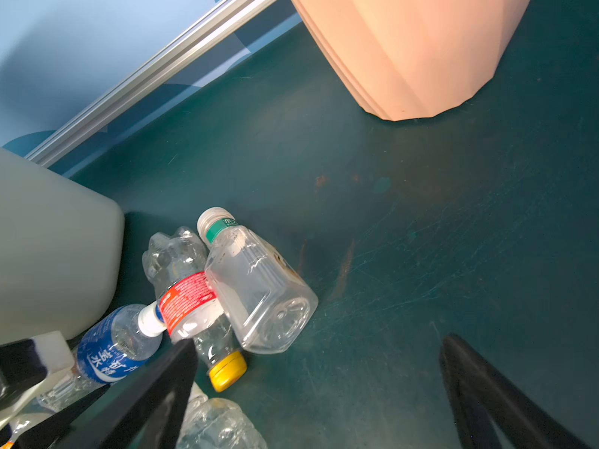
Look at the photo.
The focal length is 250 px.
[request] I'd like to know the width of the white bottle seen at (268, 300). Give it in centimetres. Roughly is fine.
[reply] 6 cm.
[request] distance camera the white bottle seen at (268, 300)
(A) 32 cm (B) 19 cm (C) 55 cm (D) 94 cm
[reply] (B) 19 cm
